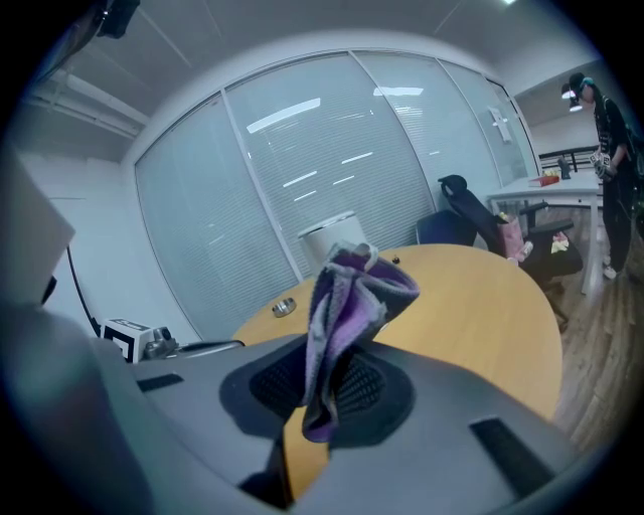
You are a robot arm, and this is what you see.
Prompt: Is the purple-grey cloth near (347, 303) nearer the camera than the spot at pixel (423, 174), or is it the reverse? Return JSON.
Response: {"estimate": "purple-grey cloth near (347, 303)"}

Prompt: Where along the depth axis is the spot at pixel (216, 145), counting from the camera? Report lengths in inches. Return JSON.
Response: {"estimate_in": 31.3}

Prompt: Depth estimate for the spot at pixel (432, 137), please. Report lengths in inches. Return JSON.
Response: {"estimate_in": 33.7}

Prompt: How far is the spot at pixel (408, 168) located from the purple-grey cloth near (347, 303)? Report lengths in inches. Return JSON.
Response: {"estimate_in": 46.8}

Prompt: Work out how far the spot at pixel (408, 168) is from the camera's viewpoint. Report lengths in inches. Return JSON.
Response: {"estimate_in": 35.4}

